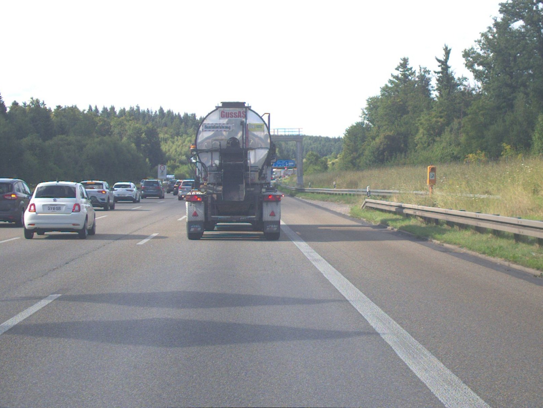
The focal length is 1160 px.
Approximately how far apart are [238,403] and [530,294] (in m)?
8.56

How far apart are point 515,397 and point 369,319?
4.52 m

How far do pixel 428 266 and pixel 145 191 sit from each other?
59.4 m

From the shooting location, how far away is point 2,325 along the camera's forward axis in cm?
1222

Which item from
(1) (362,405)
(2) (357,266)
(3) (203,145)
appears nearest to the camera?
(1) (362,405)

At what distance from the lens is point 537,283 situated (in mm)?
17500

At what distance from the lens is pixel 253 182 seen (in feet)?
97.8

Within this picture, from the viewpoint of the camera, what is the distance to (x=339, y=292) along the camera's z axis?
1593cm

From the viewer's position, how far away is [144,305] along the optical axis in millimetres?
14298

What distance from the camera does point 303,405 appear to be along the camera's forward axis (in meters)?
7.94

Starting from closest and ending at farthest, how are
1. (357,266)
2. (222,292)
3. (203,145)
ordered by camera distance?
(222,292), (357,266), (203,145)

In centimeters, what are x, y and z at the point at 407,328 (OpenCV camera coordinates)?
(140, 127, 1203)

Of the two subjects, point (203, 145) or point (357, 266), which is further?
point (203, 145)

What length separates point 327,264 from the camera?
2100 cm

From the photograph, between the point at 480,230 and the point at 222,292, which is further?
the point at 480,230

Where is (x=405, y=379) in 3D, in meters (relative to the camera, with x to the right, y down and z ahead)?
(1.04, 1.35, 9.05)

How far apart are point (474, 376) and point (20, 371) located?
360cm

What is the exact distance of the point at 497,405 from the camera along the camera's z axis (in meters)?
8.06

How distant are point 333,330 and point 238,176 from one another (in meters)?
18.4

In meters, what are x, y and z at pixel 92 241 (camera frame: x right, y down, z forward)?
(-4.42, 0.92, 28.70)

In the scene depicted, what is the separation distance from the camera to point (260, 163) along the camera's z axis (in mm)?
30083

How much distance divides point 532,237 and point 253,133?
860 cm
